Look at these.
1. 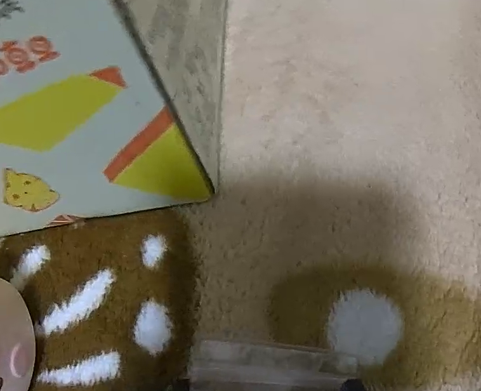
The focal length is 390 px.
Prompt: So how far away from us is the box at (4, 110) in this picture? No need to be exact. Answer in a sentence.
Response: Along the camera's viewing axis, the box at (4, 110) is 9 centimeters out.

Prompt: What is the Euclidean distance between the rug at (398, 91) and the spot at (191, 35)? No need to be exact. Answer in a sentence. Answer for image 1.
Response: The spot at (191, 35) lies at a distance from the rug at (398, 91) of about 9 centimeters.

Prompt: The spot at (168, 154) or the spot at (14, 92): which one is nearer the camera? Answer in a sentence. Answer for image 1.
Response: Measured from the camera, the closer of the spot at (168, 154) and the spot at (14, 92) is the spot at (14, 92).

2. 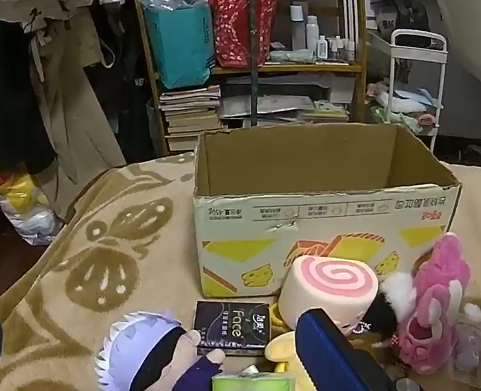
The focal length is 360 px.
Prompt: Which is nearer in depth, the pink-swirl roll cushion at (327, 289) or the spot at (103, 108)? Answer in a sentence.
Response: Checking the pink-swirl roll cushion at (327, 289) against the spot at (103, 108), the one with less depth is the pink-swirl roll cushion at (327, 289).

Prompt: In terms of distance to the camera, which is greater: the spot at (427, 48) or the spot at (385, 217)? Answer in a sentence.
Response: Ranking the spot at (427, 48) and the spot at (385, 217) by depth, the farther comes out as the spot at (427, 48).

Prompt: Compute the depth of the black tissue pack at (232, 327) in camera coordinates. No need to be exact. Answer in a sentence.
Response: In this image, the depth of the black tissue pack at (232, 327) is roughly 28 centimeters.

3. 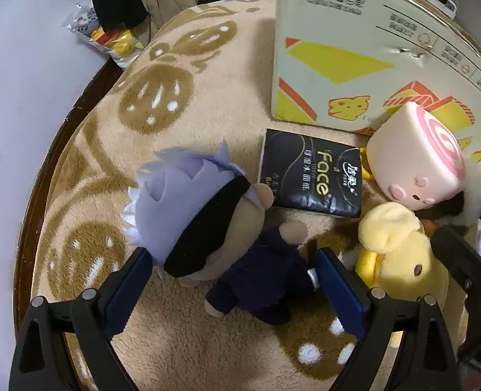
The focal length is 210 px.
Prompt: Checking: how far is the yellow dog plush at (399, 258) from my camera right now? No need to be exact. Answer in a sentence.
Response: The picture puts the yellow dog plush at (399, 258) at a depth of 8 centimeters.

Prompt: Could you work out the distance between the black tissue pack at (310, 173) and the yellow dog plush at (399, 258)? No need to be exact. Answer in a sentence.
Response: In the real scene, the black tissue pack at (310, 173) and the yellow dog plush at (399, 258) are separated by 7 centimeters, point to point.

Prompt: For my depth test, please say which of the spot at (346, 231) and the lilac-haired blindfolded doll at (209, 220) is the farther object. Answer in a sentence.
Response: Comparing the spot at (346, 231) with the lilac-haired blindfolded doll at (209, 220), the object at greater depth is the spot at (346, 231).

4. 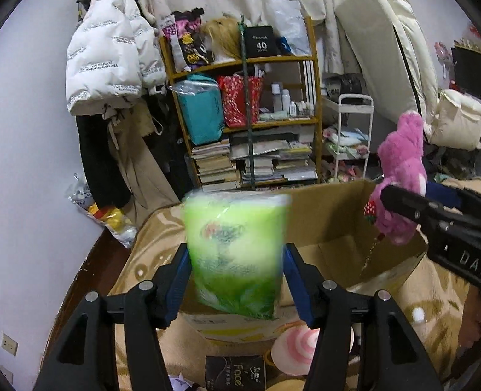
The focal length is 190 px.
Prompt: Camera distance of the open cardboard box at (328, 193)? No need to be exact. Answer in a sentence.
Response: In camera coordinates, the open cardboard box at (328, 193) has a depth of 24 centimeters.

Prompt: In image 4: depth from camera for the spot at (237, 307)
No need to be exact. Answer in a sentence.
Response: Along the camera's viewing axis, the spot at (237, 307) is 10 centimeters out.

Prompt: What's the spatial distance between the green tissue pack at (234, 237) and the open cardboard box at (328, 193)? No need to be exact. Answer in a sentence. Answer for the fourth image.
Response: The green tissue pack at (234, 237) and the open cardboard box at (328, 193) sit about 20 centimeters from each other.

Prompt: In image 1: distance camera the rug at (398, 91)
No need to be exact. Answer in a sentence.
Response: The distance from the camera to the rug at (398, 91) comes out to 16 centimeters.

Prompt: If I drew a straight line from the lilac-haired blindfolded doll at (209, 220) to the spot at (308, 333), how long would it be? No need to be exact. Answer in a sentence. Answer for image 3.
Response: Between the lilac-haired blindfolded doll at (209, 220) and the spot at (308, 333), the distance is 10 centimeters.

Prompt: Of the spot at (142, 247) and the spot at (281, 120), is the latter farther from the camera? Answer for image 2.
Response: Yes.

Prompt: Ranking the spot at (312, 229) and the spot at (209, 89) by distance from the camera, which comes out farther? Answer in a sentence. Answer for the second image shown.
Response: Between the spot at (312, 229) and the spot at (209, 89), the object deeper in the scene is the spot at (209, 89).

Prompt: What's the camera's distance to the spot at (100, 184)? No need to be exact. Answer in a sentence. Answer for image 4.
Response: The depth at the spot at (100, 184) is 69 centimeters.

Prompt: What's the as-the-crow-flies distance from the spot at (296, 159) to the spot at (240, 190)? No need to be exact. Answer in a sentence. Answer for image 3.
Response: As the crow flies, the spot at (296, 159) to the spot at (240, 190) is 4 centimeters.

